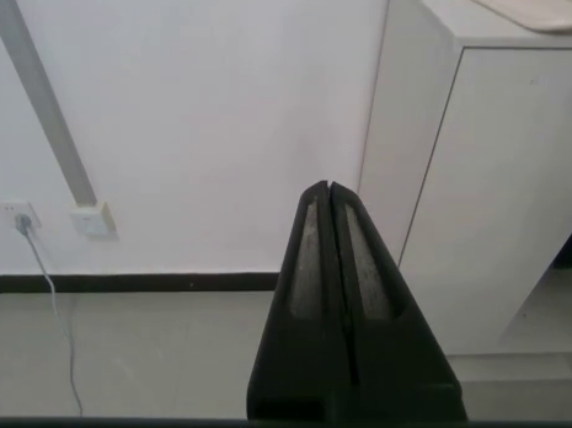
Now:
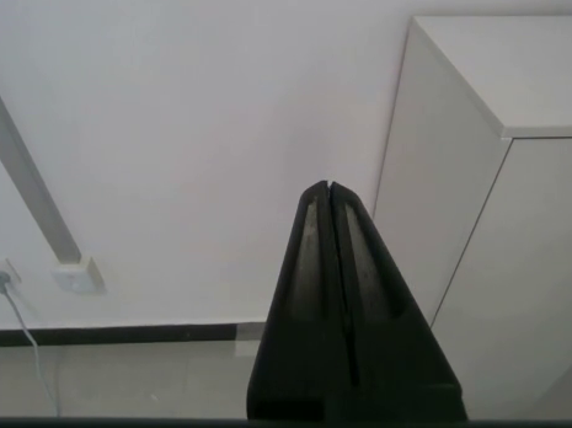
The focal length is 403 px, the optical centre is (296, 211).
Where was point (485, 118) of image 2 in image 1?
[444, 36]
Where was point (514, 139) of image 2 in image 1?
[465, 48]
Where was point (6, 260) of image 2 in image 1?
[29, 204]
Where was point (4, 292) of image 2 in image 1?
[25, 234]
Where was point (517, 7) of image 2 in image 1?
out of view
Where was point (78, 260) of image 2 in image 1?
[93, 203]
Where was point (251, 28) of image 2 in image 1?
out of view
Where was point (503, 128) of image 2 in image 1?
[454, 38]
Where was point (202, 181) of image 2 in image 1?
[209, 126]
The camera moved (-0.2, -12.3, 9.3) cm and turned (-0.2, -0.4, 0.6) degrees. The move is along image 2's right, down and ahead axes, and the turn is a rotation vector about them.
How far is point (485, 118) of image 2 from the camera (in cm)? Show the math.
In image 1: (444, 36)
Lens distortion: small
Corrected for the turn = (444, 36) rotated by (0.2, 0.4, -0.6) degrees = (446, 32)
Parallax in y = 32 − 118 = -86 px
Pixels from centre = 32 − 211 = -179 px
Depth = (focal length × move down − pixels from centre × move ahead) ÷ parallax = (403 × (-12.3) − (-179) × 9.3) ÷ (-86) = (-4956.9 − (-1664.7)) ÷ (-86) = -3292.2 ÷ (-86) = 38.3 cm
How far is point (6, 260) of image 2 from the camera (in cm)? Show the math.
In image 1: (29, 204)
Lens distortion: small
Corrected for the turn = (29, 204) rotated by (0.2, 0.4, -0.6) degrees = (33, 205)
Parallax in y = 205 − 260 = -55 px
Pixels from centre = 205 − 211 = -6 px
Depth = (focal length × move down − pixels from centre × move ahead) ÷ parallax = (403 × (-12.3) − (-6) × 9.3) ÷ (-55) = (-4956.9 − (-55.8)) ÷ (-55) = -4901.1 ÷ (-55) = 89.1 cm
